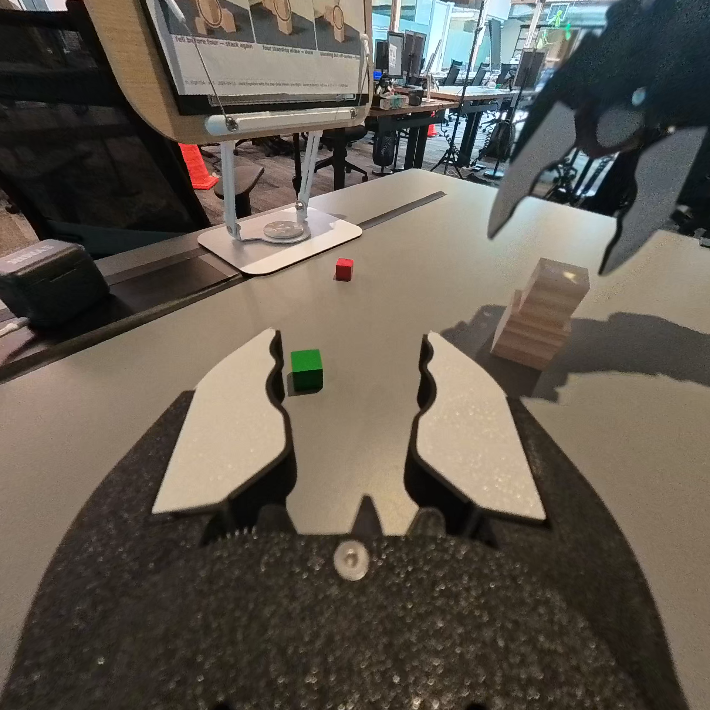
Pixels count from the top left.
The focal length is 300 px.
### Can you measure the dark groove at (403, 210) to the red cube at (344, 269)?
Close to 29.2 cm.

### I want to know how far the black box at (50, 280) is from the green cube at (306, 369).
26.5 cm

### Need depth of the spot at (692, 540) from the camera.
Approximately 19.1 cm.

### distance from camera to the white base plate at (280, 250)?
Depth: 43.8 cm.

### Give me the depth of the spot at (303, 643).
I'd say 4.1 cm.

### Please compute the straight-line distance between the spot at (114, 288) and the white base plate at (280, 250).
Somewhere around 20.9 cm.

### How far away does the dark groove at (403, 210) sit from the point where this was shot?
About 59.0 cm from the camera.

